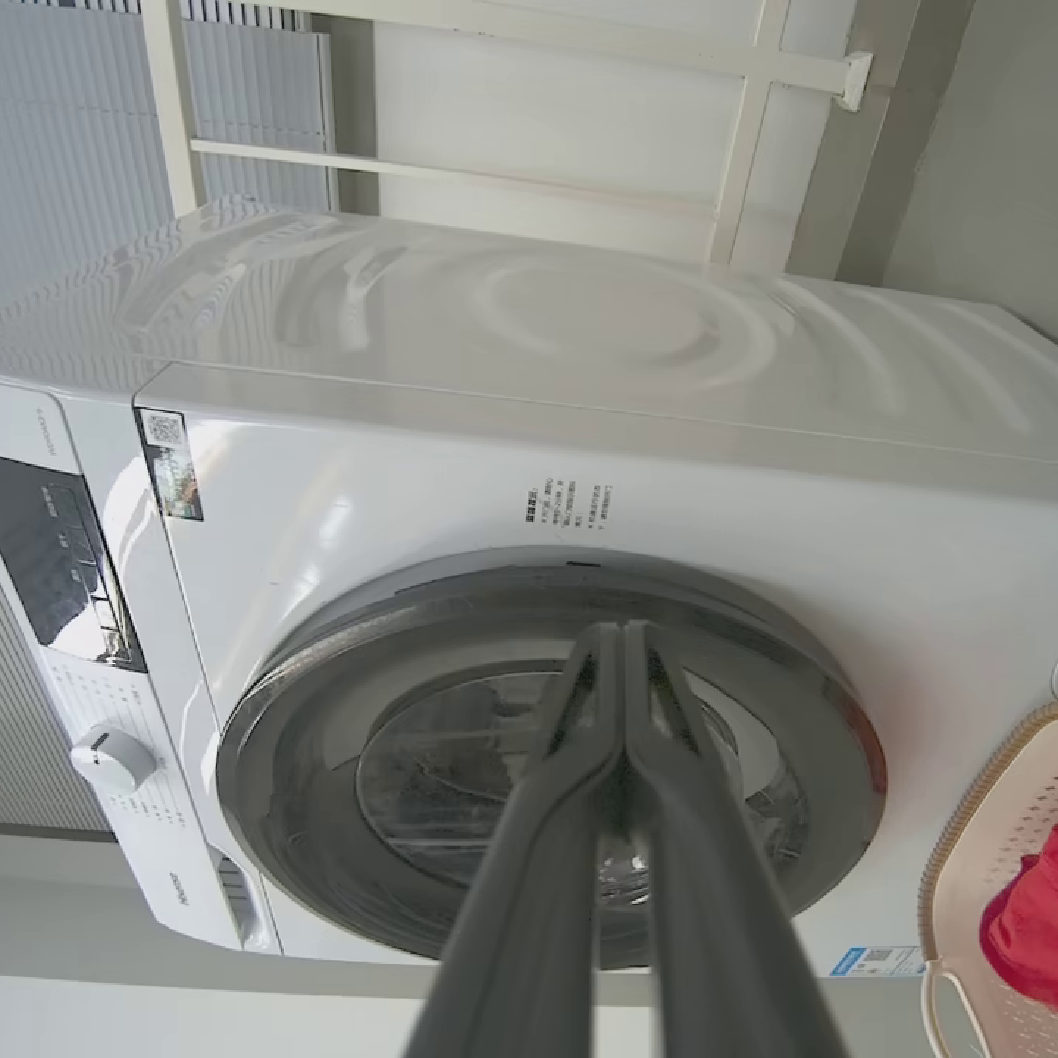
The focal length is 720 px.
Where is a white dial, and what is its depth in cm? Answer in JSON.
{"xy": [113, 761], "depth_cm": 52.8}
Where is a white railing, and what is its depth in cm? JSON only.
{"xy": [754, 60], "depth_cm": 100.7}
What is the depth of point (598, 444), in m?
0.397
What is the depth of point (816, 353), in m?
0.555
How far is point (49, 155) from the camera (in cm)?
106.8
